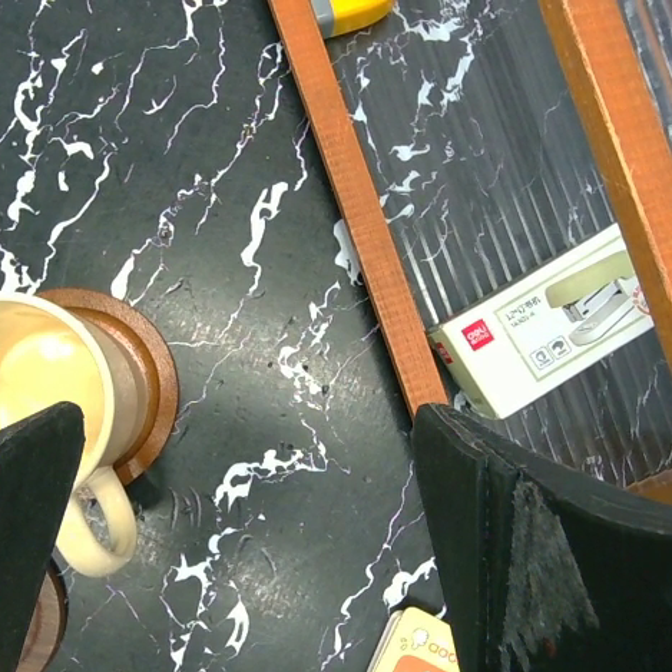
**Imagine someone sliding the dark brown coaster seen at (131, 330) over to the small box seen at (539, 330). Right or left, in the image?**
Right.

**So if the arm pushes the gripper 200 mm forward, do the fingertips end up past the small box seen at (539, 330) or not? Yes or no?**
Yes.

